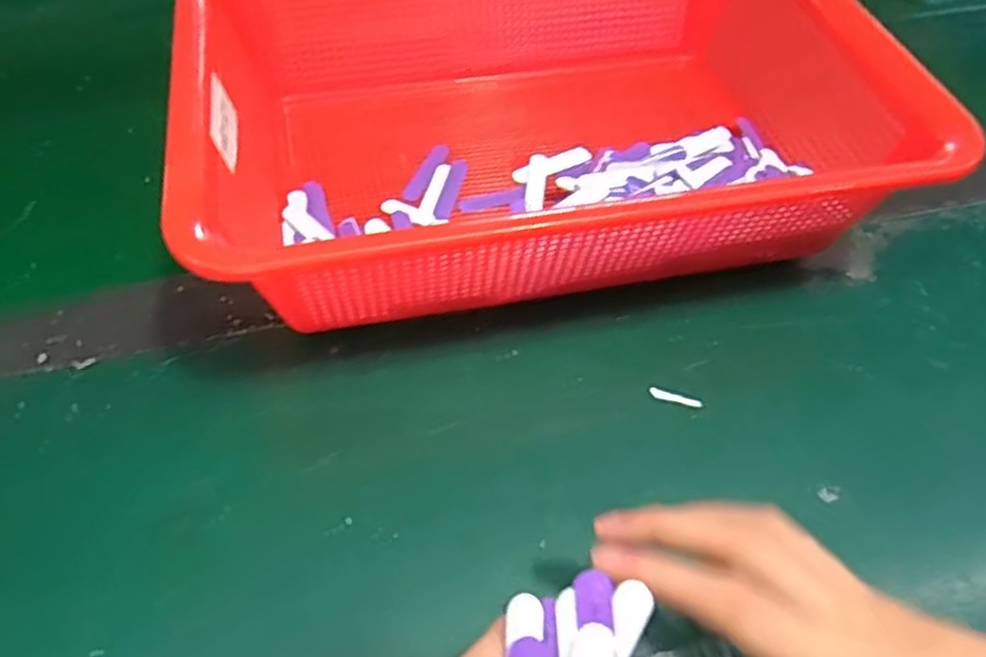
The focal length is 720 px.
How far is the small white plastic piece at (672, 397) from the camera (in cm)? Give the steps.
Opposite edges: (648, 391), (703, 406)
Real size ≈ 2.8 cm
Size in pixels = √((703 − 648)² + (406 − 391)²) = 57 px
Distance from the camera = focal length × real size / size in pixels = 720 × 2.8 / 57 = 35.4 cm
